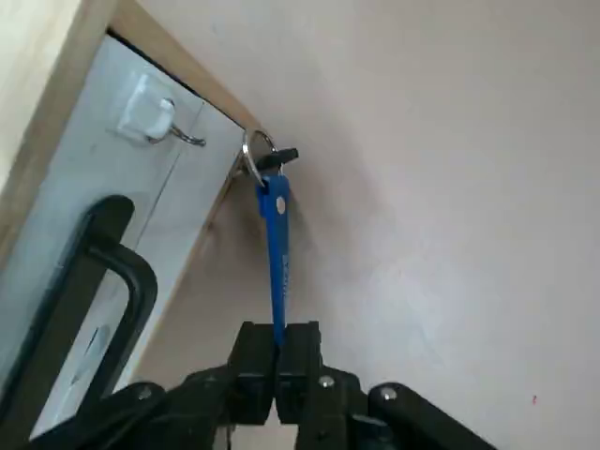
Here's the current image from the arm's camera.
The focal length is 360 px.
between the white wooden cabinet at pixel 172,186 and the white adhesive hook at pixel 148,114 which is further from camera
The white wooden cabinet.

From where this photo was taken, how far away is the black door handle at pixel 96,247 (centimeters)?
Roughly 14.6 cm.

